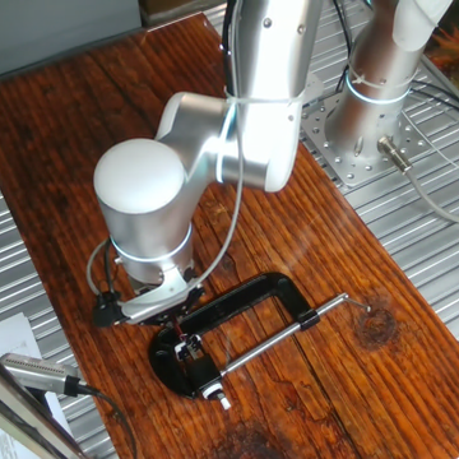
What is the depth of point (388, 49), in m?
1.000
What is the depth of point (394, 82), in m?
1.065
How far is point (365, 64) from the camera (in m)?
1.052
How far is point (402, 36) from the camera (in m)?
0.963
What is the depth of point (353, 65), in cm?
108.4
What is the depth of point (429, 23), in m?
0.963
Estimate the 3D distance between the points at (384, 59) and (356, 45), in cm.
6.8
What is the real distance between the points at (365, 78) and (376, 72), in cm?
3.0
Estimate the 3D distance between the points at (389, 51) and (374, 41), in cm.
3.2
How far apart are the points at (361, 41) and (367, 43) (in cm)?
2.0
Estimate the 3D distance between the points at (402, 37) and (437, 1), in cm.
7.4
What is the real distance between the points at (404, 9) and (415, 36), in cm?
7.5
